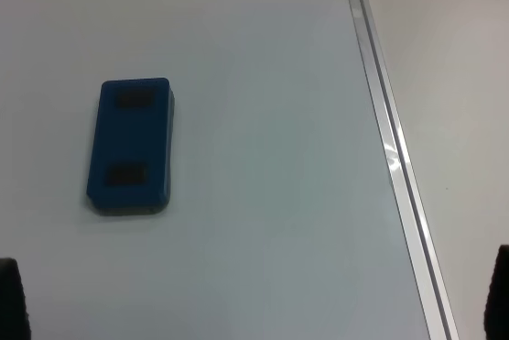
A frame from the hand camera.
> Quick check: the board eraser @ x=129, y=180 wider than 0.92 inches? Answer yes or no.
yes
